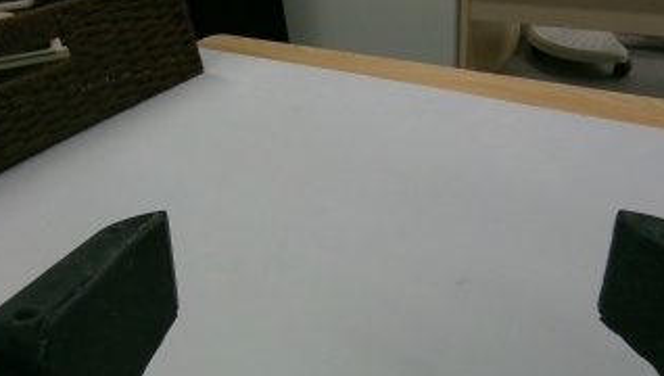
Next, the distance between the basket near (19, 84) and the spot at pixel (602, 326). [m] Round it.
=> 0.49 metres.
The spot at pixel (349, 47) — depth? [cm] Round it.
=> 176 centimetres.
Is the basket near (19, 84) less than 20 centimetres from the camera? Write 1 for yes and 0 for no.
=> 0
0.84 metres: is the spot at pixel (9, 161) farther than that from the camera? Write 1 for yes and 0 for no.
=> 0
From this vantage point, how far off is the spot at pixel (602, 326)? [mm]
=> 221 millimetres.
